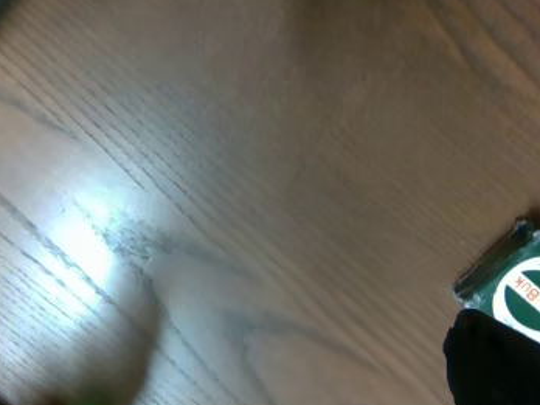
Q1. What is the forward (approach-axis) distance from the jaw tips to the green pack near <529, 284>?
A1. about 0.159 metres

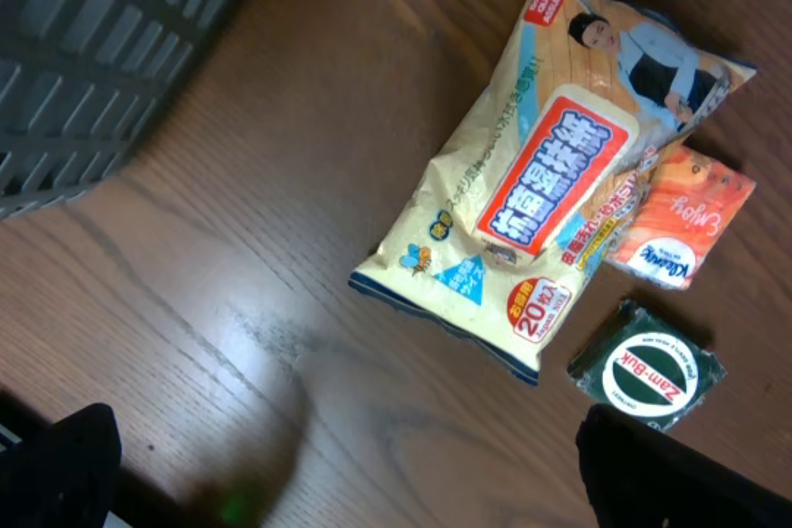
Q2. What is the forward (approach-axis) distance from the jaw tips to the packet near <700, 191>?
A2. about 0.185 metres

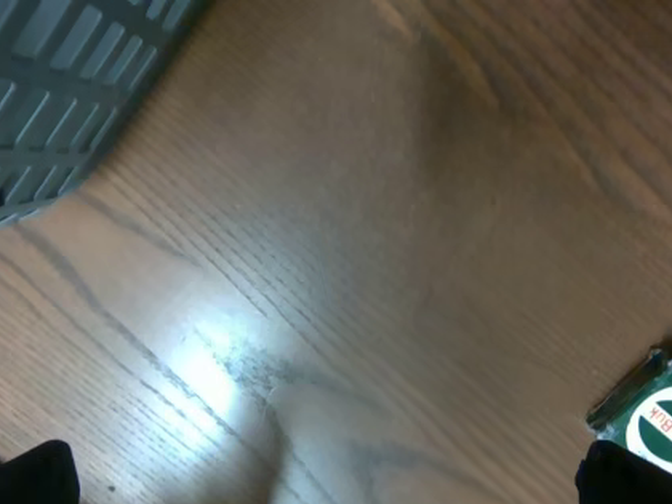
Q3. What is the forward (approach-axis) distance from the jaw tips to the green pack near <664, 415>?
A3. about 0.159 metres

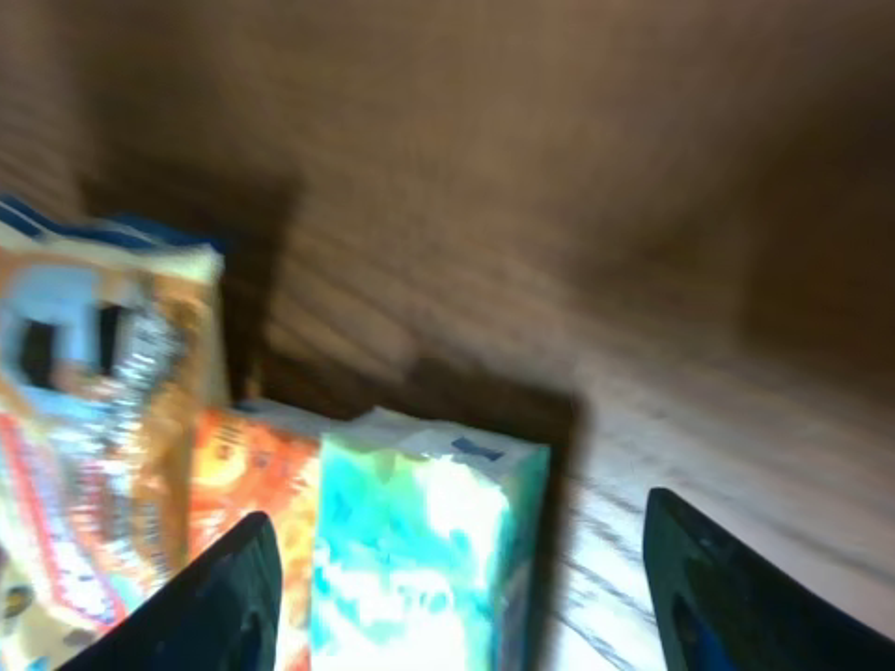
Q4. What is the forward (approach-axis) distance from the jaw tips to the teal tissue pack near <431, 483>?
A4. about 0.035 metres

